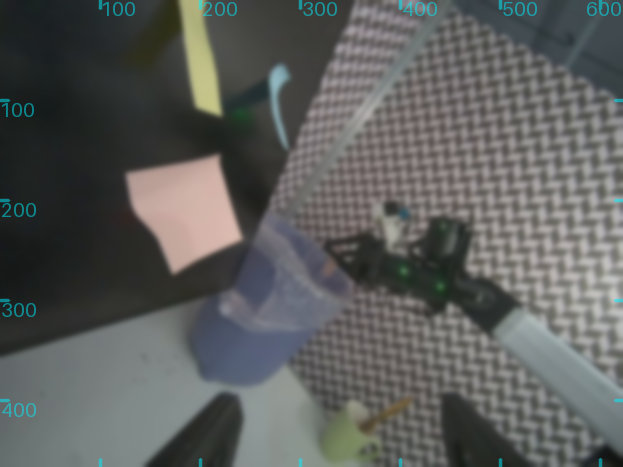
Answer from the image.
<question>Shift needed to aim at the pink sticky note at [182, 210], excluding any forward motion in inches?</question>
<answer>left by 4.4 in, up by 0.7 in</answer>
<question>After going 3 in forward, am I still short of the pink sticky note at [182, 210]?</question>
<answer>yep</answer>
